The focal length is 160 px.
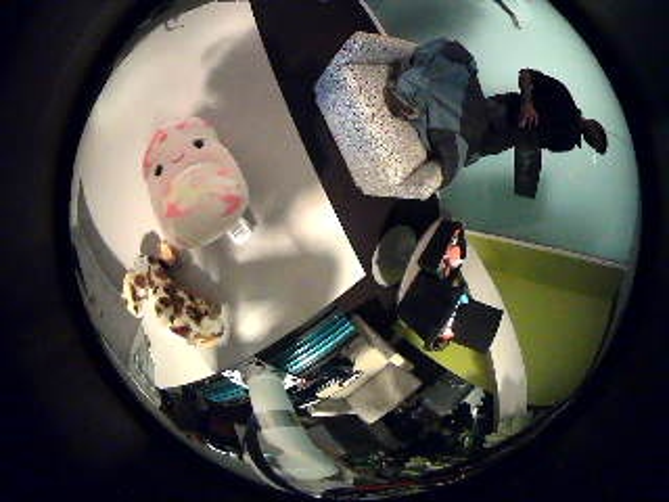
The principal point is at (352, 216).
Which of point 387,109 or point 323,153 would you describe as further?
point 323,153

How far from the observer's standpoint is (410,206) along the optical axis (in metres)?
1.541

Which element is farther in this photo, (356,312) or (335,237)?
(356,312)

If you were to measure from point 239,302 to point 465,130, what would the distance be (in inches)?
45.54

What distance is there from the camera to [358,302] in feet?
4.259

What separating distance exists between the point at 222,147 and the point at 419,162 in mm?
911

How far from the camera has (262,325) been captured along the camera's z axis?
204 mm

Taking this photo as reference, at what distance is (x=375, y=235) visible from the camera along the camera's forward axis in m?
1.318

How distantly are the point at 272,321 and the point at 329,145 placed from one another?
3.405 feet

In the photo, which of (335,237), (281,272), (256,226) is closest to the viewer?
(256,226)

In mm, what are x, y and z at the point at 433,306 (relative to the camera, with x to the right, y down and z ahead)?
(417, 497, 682)

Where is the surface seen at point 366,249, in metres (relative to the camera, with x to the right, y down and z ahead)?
(0.106, 0.321, 1.287)

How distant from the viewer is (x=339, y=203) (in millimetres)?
1112

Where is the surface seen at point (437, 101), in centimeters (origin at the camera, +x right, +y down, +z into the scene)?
(48.6, -64.0, 71.2)

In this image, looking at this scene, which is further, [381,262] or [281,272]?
[381,262]

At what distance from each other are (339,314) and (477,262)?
1.775 metres

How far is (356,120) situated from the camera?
674mm

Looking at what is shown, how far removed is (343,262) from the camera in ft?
0.910

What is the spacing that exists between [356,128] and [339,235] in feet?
2.073

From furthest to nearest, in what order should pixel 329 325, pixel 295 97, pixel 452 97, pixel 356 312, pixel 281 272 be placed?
pixel 356 312, pixel 295 97, pixel 452 97, pixel 329 325, pixel 281 272

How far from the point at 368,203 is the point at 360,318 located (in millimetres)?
980

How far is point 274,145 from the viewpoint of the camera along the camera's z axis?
19.3 centimetres

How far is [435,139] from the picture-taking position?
75.6 centimetres
